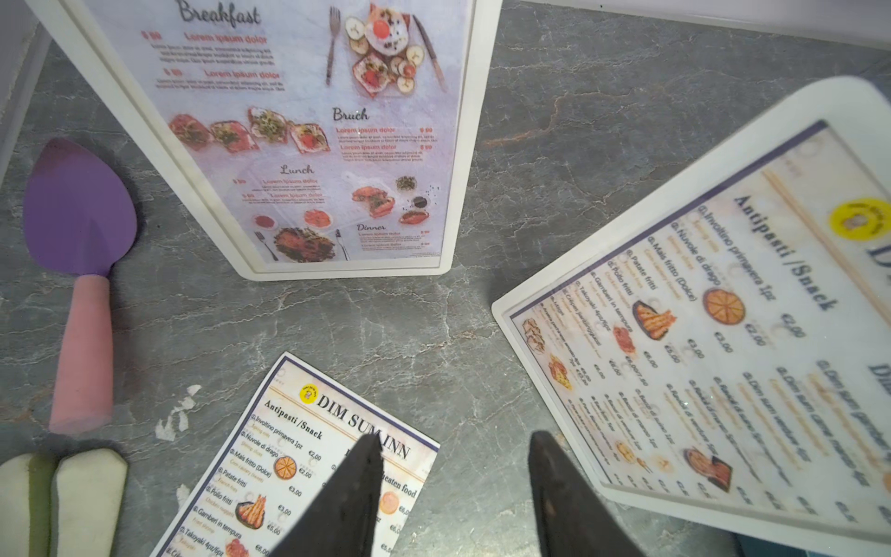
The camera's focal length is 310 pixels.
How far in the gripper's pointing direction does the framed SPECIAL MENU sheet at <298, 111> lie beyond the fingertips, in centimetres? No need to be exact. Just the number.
10

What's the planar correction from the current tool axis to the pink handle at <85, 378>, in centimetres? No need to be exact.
left 23, down 6

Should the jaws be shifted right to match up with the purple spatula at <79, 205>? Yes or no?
no

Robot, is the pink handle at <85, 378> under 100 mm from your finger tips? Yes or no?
no

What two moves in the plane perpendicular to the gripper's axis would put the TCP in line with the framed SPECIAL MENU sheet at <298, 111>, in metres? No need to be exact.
left 0.07, up 0.09

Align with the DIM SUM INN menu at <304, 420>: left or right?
left

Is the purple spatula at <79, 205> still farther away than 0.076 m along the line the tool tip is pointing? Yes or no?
yes

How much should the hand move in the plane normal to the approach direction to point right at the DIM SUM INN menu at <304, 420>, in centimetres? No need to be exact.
left 11, down 11

